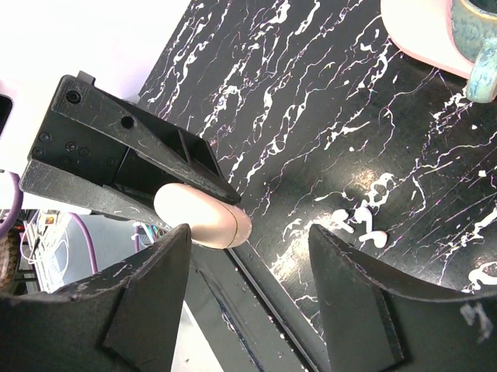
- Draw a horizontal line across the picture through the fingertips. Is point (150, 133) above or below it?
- Above
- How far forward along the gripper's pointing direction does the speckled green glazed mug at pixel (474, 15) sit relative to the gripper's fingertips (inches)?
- 6.4 inches
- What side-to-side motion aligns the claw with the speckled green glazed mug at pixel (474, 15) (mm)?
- Right: 168 millimetres
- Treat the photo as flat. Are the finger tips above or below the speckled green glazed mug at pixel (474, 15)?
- Below
